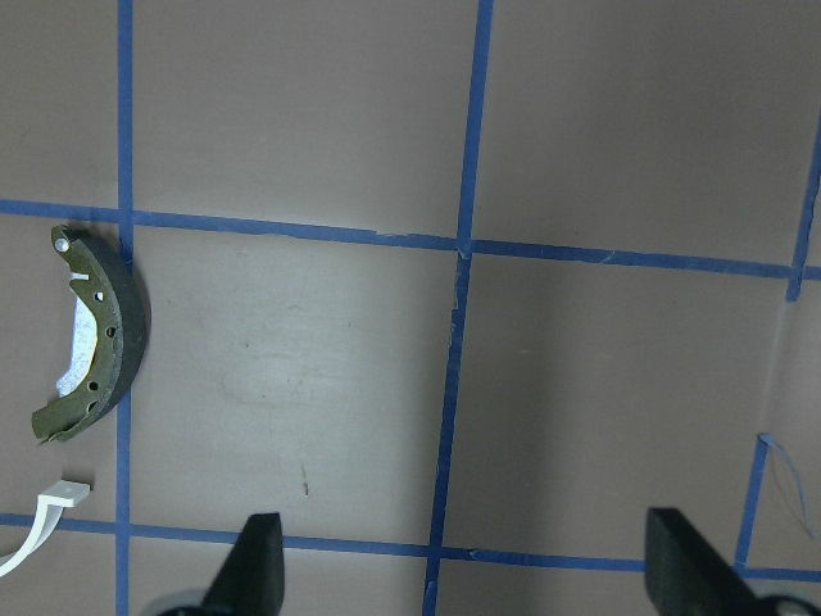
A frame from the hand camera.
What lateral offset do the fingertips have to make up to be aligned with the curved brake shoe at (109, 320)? Left: 224 mm
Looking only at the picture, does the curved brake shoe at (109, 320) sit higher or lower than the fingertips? Higher
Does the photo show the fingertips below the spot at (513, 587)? No
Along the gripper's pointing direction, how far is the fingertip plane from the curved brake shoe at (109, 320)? Approximately 252 mm
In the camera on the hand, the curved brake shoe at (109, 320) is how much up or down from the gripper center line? Up: 22 mm
